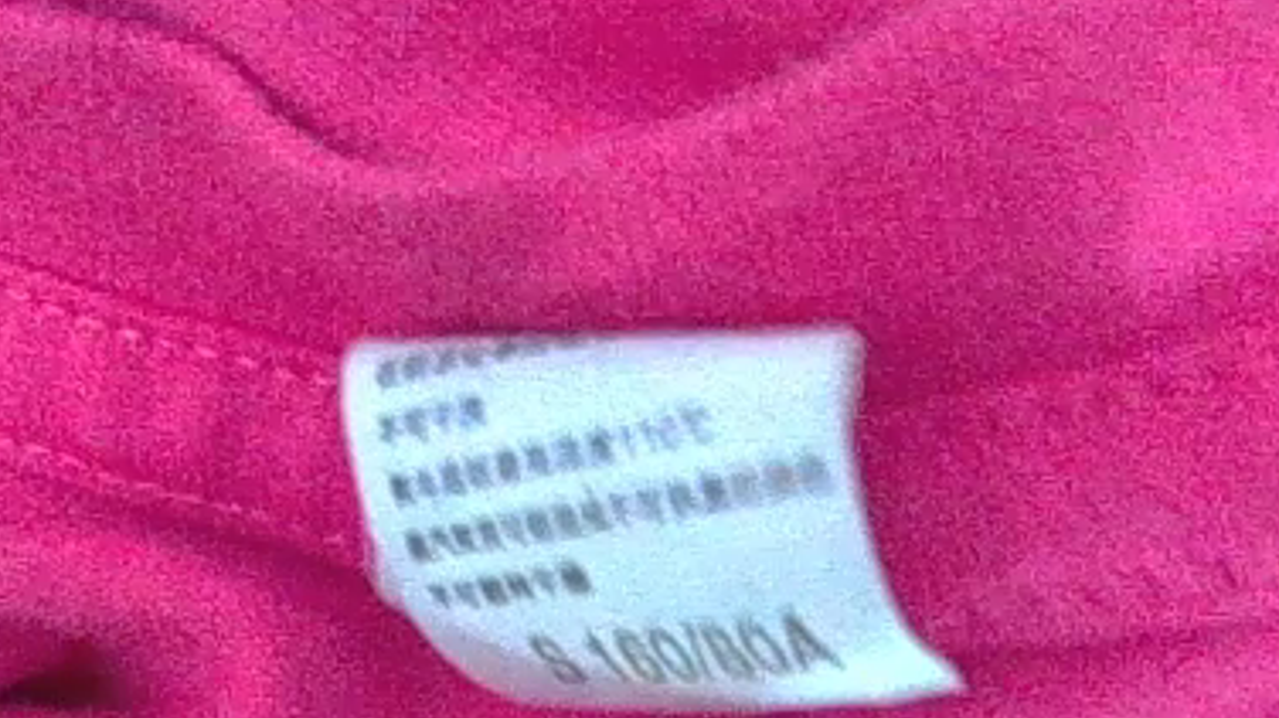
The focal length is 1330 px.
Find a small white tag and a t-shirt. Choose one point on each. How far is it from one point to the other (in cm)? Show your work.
Small white tag: pixel (620, 518), depth ≈ 6.7 cm
T-shirt: pixel (15, 638), depth ≈ 7.7 cm
Offset across the image ≈ 3.5 cm
Depth offset = 7.7 - 6.7 = 1.0 cm
Straight-line distance = √(offset across the image² + depth offset²) = √(3.5² + 1.0²) = 3.6 cm
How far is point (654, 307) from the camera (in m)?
0.070
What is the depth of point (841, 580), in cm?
6.6
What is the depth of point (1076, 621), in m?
0.067
